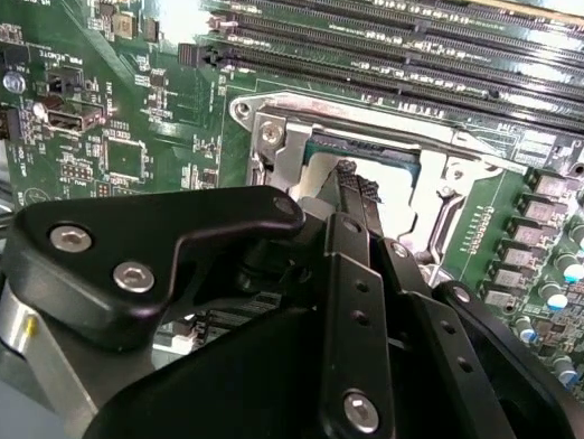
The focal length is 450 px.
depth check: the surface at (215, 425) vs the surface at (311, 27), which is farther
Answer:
surface at (311, 27)
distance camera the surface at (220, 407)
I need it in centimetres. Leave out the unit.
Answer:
6.3
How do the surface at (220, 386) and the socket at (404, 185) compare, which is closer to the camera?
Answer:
surface at (220, 386)
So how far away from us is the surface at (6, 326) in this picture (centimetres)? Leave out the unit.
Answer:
7.6
